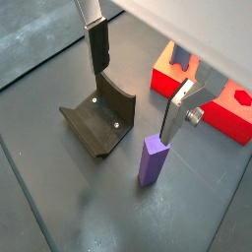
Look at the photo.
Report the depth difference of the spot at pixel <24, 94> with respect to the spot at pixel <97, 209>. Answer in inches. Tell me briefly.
Estimated 4.6in.
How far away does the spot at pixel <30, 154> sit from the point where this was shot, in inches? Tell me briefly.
Close to 12.5in.
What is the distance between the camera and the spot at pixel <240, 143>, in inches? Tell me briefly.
About 12.8in.
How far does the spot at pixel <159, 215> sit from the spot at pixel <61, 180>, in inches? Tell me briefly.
Roughly 7.3in in a straight line.
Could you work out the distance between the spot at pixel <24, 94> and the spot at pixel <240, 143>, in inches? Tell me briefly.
Estimated: 20.2in.
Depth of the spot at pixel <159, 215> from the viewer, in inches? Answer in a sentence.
I'd estimate 10.5in.
